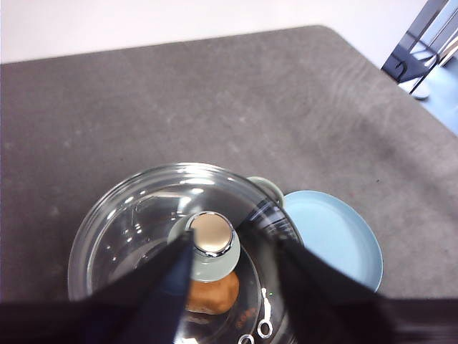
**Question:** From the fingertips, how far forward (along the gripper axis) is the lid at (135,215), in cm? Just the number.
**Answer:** 20.3

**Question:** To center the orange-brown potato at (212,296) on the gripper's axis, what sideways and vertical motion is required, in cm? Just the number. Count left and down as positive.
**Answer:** [2.3, 16.5]

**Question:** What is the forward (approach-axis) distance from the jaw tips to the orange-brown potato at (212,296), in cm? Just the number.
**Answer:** 15.4

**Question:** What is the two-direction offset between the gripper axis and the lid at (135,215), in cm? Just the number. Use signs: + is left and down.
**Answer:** [10.8, 9.7]

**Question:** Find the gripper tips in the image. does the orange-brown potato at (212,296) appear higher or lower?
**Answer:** lower

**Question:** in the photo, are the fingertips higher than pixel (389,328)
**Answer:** yes

